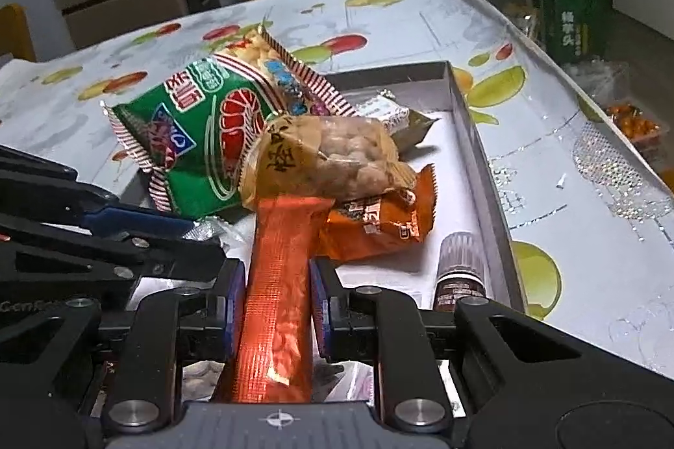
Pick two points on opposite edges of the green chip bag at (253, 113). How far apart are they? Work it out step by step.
Physical size ≈ 12.2 cm
Edge pixels: (141, 169), (324, 79)
Size in pixels = √((324 − 141)² + (169 − 79)²) = 204 px
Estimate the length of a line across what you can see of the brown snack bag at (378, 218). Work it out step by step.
Physical size ≈ 2.8 cm
Edge pixels: (369, 198), (393, 252)
Size in pixels = √((393 − 369)² + (252 − 198)²) = 59 px
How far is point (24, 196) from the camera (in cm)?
19.0
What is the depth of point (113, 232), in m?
0.199
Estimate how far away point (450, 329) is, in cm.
8.4
